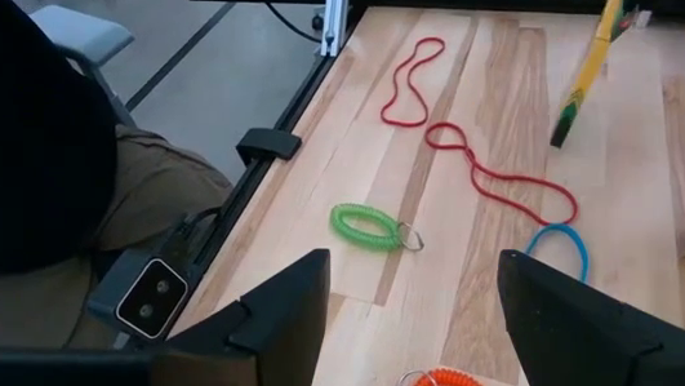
Q: Regarding the picture, is the green coil at (387, 242) down or up from the orange coil at (449, 378)? Return JSON.
A: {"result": "up"}
Q: How should the gripper move sideways to line up with the orange coil at (449, 378): to the left or to the right? Return JSON.
A: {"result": "right"}
